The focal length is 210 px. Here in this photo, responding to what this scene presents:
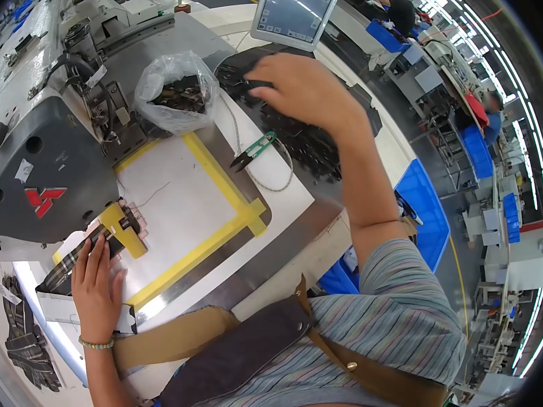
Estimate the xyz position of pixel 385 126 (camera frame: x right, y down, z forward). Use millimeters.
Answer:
(338, -225, 517)

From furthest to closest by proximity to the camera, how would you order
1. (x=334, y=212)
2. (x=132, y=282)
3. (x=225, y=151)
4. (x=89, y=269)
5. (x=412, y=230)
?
(x=412, y=230), (x=334, y=212), (x=225, y=151), (x=132, y=282), (x=89, y=269)

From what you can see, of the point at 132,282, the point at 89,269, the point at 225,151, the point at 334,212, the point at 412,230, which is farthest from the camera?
the point at 412,230

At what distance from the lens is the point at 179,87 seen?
0.33m

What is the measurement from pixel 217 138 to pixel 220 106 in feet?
0.23

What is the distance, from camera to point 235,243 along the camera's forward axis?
1.054 feet

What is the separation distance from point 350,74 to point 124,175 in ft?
2.13

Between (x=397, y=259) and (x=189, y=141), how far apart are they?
366 mm

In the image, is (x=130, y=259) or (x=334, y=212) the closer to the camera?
(x=130, y=259)

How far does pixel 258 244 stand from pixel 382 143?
42.9cm

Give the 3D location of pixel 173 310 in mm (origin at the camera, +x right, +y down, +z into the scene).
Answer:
(-150, 167, 267)

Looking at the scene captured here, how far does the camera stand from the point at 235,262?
0.31 meters

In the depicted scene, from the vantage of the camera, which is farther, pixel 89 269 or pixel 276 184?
pixel 276 184

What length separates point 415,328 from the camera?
5.57 inches

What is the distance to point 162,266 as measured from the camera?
0.910ft

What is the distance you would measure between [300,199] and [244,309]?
0.21 metres

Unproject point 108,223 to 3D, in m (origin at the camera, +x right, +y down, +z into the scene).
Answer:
(-0.259, 0.030, 0.257)

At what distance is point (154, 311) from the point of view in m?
0.26

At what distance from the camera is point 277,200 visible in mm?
355

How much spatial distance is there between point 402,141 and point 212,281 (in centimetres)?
63.5

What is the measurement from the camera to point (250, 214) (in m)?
0.34

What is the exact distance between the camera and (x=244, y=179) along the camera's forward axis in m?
0.35
